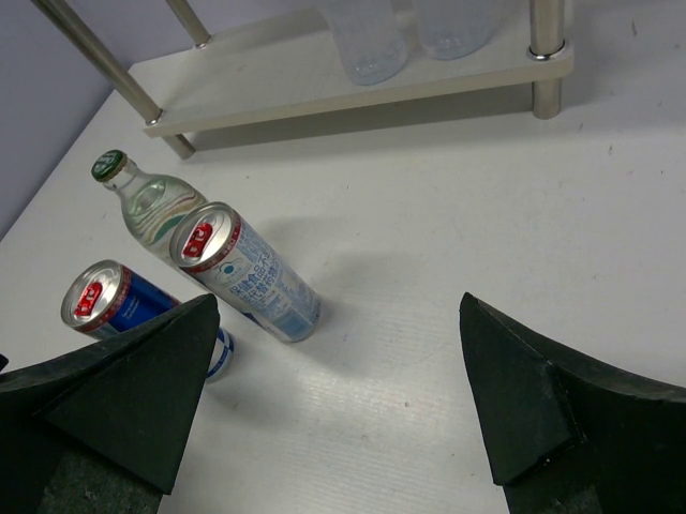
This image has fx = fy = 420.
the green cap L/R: left
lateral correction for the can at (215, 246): left
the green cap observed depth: 29.9 centimetres
